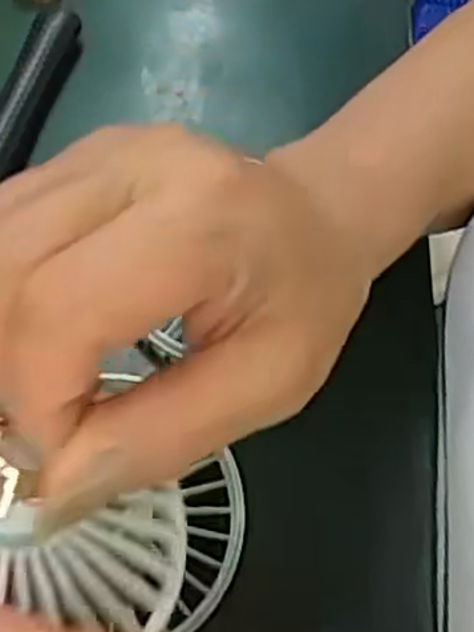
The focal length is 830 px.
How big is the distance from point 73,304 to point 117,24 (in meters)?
0.267

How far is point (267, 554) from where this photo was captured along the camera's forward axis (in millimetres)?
300

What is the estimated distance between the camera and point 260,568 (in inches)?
11.68

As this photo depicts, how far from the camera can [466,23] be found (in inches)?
12.89

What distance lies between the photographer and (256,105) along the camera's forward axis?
0.372m

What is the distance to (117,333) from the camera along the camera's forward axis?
16.5 cm

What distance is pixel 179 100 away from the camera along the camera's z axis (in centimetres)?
37.2

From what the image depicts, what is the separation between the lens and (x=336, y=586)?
29.7 cm

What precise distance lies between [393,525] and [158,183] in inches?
7.05

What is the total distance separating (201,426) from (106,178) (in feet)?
0.183

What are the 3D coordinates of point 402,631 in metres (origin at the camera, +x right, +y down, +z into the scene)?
(0.050, 0.095, 0.289)

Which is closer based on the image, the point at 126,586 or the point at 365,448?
the point at 126,586

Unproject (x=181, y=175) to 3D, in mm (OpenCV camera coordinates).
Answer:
(-12, -30, 174)

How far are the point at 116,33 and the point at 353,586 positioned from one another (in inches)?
10.08

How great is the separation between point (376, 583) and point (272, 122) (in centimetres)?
18.8

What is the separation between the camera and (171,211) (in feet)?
0.555

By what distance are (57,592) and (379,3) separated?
31.7 cm

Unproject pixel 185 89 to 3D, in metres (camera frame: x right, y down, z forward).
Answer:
(-0.024, -0.104, 0.373)

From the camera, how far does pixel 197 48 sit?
38.1 cm
